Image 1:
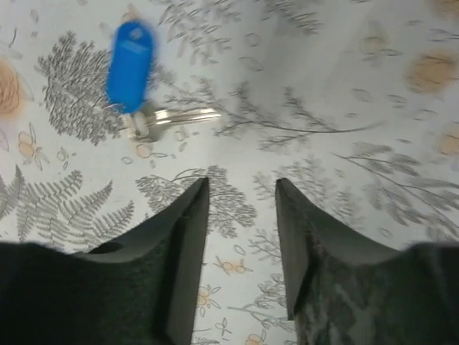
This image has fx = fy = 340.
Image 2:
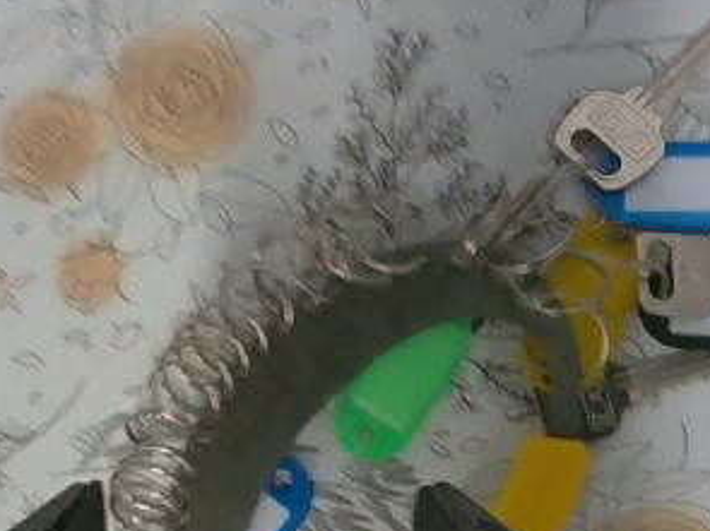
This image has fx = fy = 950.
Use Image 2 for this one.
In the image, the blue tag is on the right.
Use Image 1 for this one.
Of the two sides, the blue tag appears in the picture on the left.
